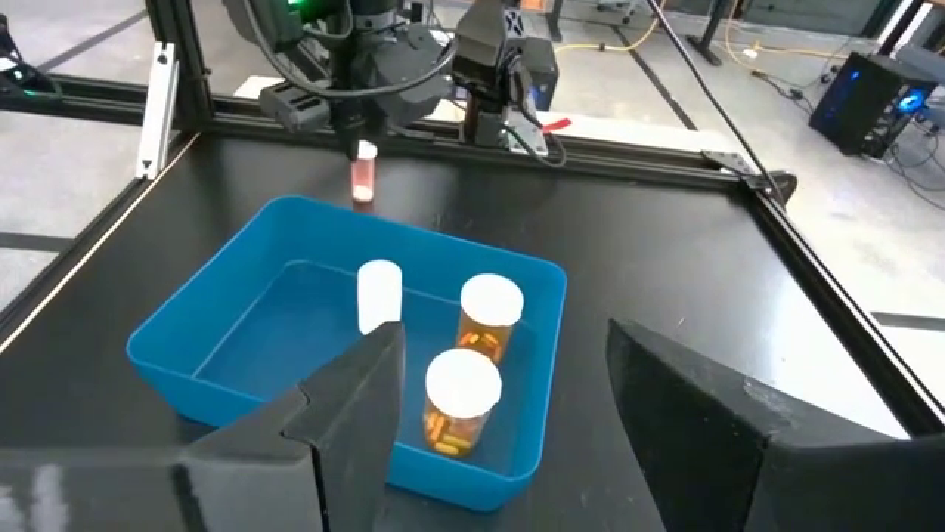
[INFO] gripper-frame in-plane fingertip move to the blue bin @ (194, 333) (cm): 20 to the left, then 11 down
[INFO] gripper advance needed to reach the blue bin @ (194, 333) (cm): 20
